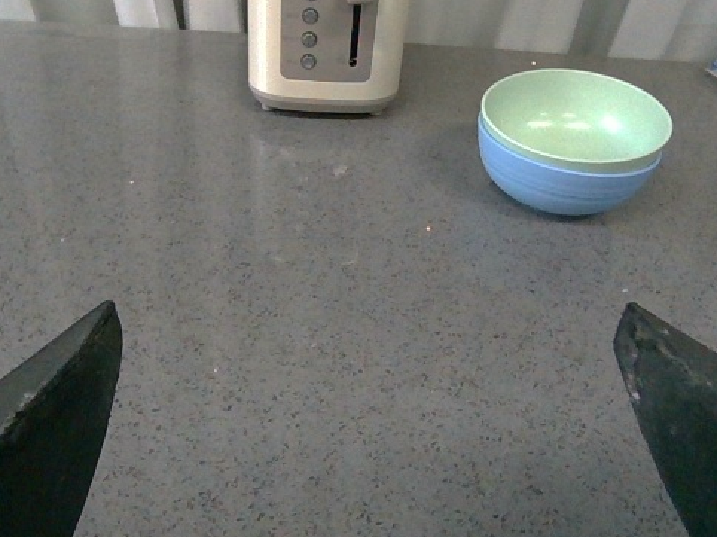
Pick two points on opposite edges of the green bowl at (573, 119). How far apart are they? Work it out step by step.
True size ≈ 13.2 cm
Opposite edges: (482, 101), (668, 138)
Apparent size = √((668 - 482)² + (138 - 101)²) = 190 px
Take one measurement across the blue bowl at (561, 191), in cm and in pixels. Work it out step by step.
True size ≈ 11.0 cm
Opposite edges: (480, 157), (637, 190)
Apparent size = √((637 - 480)² + (190 - 157)²) = 160 px
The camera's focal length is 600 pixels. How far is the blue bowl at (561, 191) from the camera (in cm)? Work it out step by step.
Distance = focal length × true size / apparent size = 600 × 11.0 / 160 = 41.2 cm
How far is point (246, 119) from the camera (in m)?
0.578
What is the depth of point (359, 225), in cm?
43.4
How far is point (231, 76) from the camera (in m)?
0.669
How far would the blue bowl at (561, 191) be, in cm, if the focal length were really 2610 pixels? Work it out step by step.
Distance = focal length × true size / apparent size = 2610 × 11.0 / 160 = 179.4 cm
